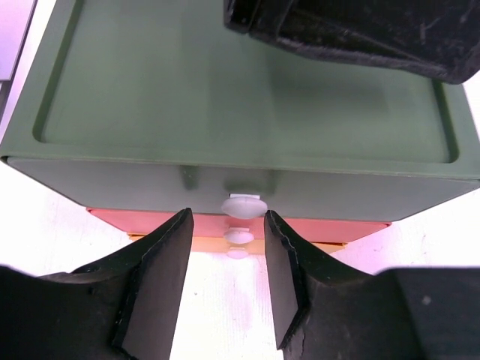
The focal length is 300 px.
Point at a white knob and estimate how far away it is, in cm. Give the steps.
Pixel: (244, 206)
Edge pixels: (221, 207), (267, 207)
Apparent size = 267 − 221 = 46 px
Real size ≈ 2.1 cm
Depth = focal length × real size ÷ apparent size = 300 × 2.1 ÷ 46 = 13.7 cm
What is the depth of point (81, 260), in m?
0.303
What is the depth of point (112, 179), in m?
0.125
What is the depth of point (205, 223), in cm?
19.2
